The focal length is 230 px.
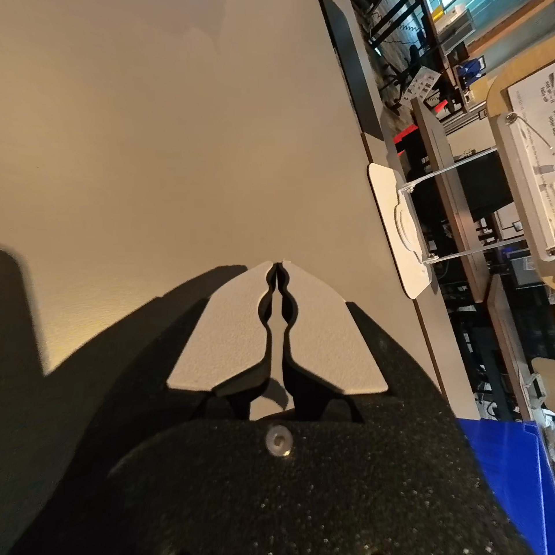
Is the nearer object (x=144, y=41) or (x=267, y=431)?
(x=267, y=431)

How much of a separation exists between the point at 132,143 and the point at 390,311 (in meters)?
0.320

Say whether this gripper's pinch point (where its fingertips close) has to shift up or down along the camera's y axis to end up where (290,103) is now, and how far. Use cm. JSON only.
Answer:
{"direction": "up", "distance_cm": 17.9}

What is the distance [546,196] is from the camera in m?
0.323

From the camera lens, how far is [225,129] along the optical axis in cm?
18.3

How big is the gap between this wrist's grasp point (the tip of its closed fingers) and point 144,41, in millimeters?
167

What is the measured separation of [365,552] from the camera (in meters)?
0.036

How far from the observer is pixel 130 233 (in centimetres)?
12.3

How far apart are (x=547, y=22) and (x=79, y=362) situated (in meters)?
8.456

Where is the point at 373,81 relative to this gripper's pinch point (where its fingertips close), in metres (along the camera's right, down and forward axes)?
(0.201, -0.397, 0.342)

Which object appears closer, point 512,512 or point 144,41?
point 144,41

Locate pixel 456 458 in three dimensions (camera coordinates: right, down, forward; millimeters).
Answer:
(38, 39, 50)

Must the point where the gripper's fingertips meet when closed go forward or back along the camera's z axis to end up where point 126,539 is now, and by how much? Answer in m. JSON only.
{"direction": "back", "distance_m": 0.106}

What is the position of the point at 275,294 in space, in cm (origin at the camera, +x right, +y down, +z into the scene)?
(-0.1, 1.3, 18.3)

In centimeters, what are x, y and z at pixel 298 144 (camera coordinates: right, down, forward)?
(2.2, -14.2, 24.9)

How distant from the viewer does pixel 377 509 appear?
0.131 ft

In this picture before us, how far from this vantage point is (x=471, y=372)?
1767 millimetres

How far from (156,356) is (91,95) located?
0.146m

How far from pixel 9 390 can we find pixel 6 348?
1.5cm

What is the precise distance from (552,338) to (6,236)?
263.1 centimetres

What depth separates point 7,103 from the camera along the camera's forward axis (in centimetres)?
10.1

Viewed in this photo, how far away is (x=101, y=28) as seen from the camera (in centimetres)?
13.4

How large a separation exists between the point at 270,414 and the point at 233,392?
4.22 inches

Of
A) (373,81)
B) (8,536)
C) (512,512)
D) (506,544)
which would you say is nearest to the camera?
(506,544)

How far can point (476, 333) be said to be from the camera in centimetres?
139.8

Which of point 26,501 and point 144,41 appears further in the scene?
point 144,41

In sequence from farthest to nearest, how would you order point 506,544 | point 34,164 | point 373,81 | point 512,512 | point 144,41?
point 373,81
point 512,512
point 144,41
point 34,164
point 506,544
